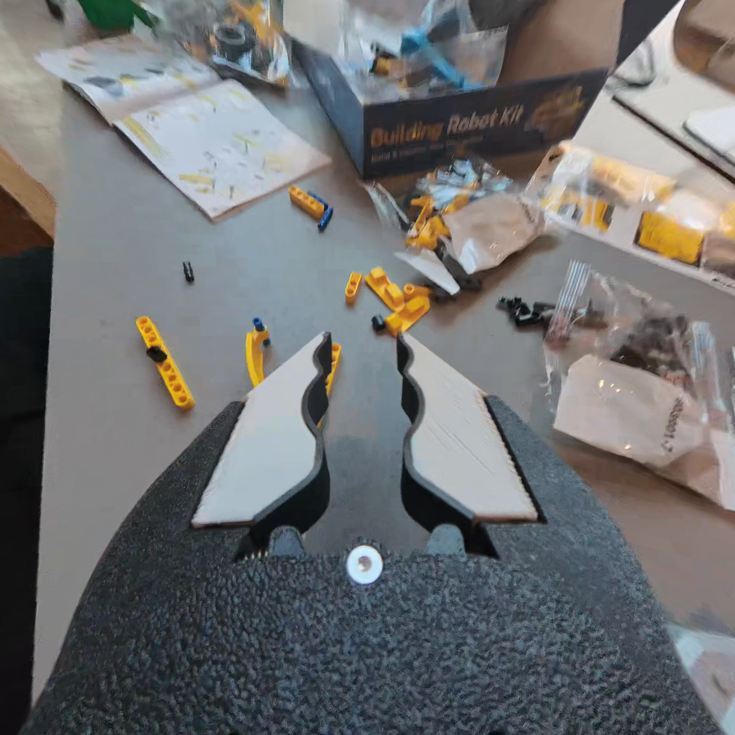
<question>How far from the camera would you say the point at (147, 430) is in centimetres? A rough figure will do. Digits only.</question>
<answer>17</answer>
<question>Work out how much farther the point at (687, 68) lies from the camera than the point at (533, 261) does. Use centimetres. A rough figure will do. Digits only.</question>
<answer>4</answer>
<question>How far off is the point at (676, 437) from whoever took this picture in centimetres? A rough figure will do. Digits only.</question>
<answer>16</answer>
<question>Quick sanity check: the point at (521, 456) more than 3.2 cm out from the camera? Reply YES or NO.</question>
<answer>YES.</answer>
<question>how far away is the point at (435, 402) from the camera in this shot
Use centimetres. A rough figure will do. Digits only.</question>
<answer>9</answer>
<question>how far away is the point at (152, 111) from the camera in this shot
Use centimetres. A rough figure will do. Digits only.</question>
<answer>29</answer>
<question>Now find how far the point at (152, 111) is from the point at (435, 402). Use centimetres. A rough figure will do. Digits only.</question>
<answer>39</answer>
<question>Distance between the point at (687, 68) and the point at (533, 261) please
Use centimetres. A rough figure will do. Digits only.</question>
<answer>25</answer>
